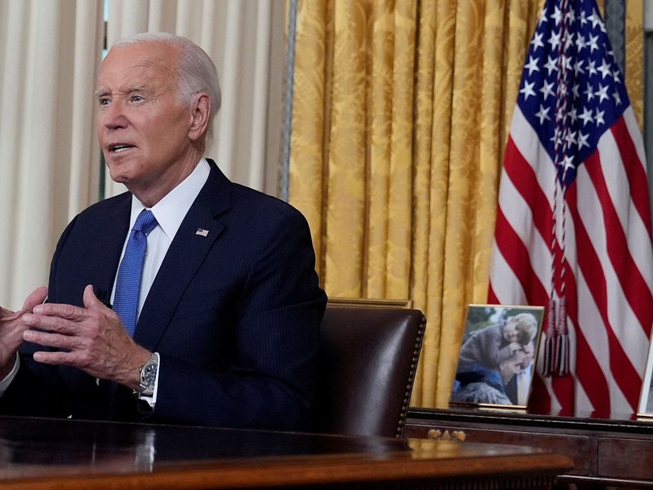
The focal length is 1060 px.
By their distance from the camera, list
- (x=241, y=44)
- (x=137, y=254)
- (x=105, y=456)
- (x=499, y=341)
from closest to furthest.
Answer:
(x=105, y=456), (x=137, y=254), (x=499, y=341), (x=241, y=44)

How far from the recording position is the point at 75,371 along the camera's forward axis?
228 cm

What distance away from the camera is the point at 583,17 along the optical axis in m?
3.88

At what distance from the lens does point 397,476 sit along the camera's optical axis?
40.3 inches

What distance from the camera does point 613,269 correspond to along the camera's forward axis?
3787 mm

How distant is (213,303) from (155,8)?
2.24m

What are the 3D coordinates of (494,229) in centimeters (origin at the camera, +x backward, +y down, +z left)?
(-387, -6, -62)

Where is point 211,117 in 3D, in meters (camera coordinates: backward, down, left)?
(-2.55, -0.31, 0.28)

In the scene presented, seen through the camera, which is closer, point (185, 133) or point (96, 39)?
point (185, 133)

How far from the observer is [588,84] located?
3864 millimetres

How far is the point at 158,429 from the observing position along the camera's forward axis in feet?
4.97

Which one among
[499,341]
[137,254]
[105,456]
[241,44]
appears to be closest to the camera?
[105,456]

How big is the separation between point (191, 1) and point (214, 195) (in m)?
2.04

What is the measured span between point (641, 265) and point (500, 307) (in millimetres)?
564

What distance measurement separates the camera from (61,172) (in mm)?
3855

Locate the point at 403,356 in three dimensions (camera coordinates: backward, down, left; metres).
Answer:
(-2.10, 0.22, -0.15)

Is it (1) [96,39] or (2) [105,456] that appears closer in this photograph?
(2) [105,456]

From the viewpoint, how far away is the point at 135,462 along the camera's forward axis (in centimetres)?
95

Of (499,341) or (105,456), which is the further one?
(499,341)

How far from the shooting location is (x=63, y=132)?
3861mm

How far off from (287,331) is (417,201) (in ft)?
6.71

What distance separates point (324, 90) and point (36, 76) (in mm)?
1122

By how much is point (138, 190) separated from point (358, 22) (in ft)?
6.32
